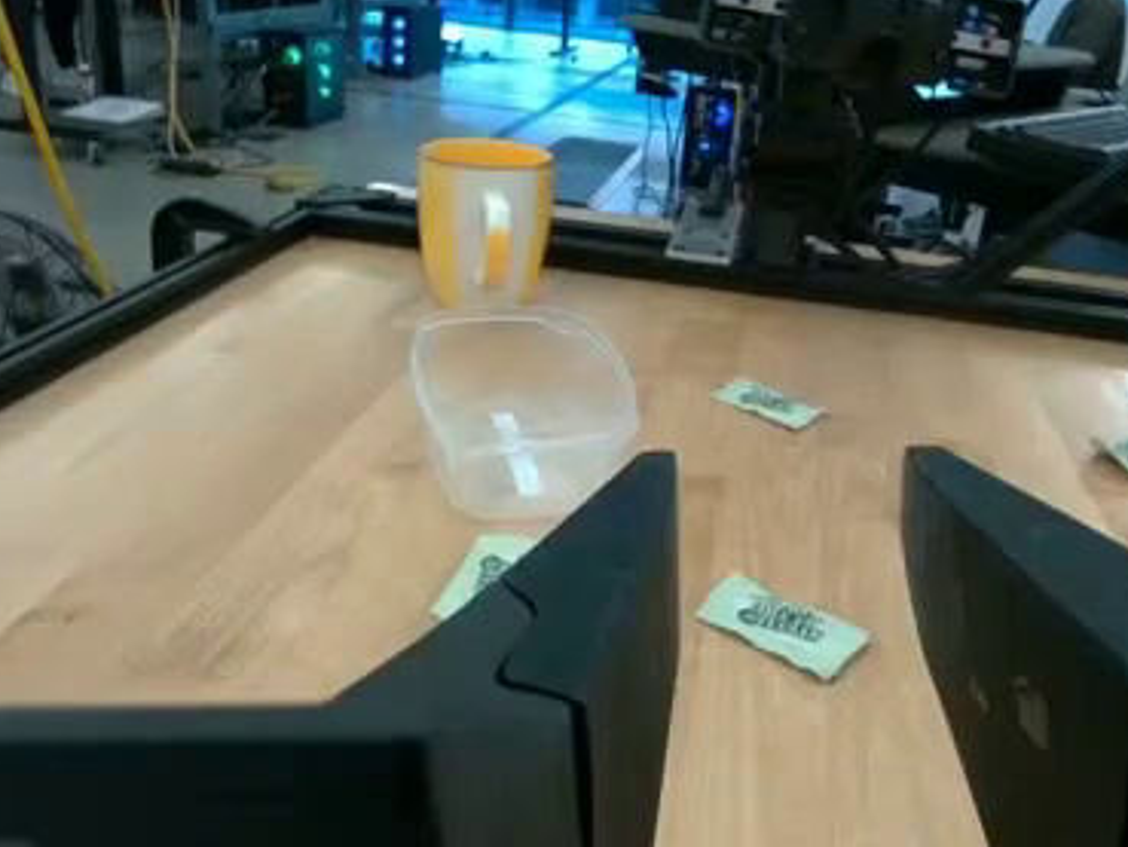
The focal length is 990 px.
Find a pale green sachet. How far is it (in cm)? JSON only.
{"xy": [784, 628], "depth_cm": 37.4}
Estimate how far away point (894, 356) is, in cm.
65.1
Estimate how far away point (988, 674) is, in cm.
8.3
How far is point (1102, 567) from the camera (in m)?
0.075
